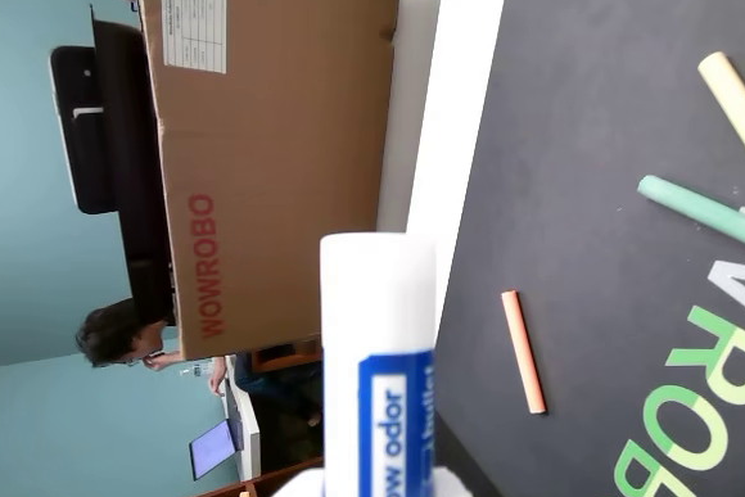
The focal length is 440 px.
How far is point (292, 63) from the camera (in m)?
0.419
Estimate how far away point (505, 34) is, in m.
0.288
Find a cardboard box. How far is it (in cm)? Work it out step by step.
Location: (272, 135)
Edges: (161, 163), (380, 163)
Size in pixels = 380 - 161 = 219 px
Real size ≈ 22.0 cm
Depth = focal length × real size / size in pixels = 440 × 22.0 / 219 = 44.2 cm
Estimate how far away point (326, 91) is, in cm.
44.5
